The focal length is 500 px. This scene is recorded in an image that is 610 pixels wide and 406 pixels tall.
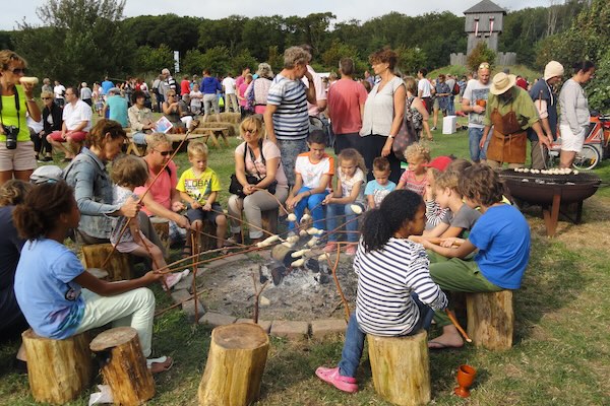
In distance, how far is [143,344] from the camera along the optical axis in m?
3.04

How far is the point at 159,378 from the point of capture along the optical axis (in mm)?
3092

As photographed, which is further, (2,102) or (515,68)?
(515,68)

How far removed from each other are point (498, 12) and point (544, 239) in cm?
5822

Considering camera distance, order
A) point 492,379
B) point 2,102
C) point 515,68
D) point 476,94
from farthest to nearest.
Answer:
point 515,68 → point 476,94 → point 2,102 → point 492,379

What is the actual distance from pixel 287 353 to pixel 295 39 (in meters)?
58.9

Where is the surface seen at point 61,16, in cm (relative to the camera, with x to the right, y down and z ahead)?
(-1376, -1054, 2836)

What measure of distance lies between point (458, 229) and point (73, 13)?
3061 centimetres

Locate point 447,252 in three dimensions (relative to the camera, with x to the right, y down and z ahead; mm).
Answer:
(1011, 349, 3553)

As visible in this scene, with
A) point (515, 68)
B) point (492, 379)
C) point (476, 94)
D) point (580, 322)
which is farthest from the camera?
point (515, 68)

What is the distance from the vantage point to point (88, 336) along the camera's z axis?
301cm

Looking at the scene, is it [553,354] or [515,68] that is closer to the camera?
[553,354]

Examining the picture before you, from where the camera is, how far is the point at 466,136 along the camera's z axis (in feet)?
42.4

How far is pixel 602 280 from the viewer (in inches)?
177

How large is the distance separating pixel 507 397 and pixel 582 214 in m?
4.30

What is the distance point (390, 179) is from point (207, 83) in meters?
12.7

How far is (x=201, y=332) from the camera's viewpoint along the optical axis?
3623 millimetres

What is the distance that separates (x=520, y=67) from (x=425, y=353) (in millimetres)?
50451

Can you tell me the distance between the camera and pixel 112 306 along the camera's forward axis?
2938mm

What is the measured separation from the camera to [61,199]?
2.71m

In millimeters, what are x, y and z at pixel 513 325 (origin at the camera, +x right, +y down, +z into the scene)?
(1462, 857, 3510)

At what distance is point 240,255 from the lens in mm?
4996

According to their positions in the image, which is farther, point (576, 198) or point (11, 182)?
point (576, 198)
